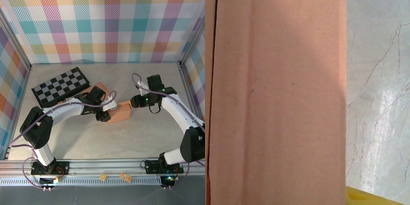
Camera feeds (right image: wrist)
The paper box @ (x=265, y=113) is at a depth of 0.065m.
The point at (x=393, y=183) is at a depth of 0.181m.
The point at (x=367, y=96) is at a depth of 0.187m.
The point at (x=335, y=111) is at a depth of 0.069m.
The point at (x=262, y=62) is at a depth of 0.066m.
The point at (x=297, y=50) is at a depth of 0.068m.
